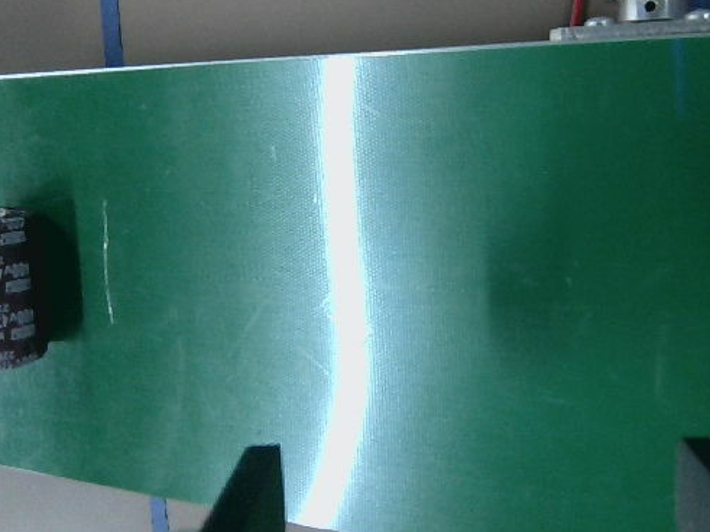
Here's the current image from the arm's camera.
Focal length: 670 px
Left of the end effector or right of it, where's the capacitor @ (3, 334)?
Left
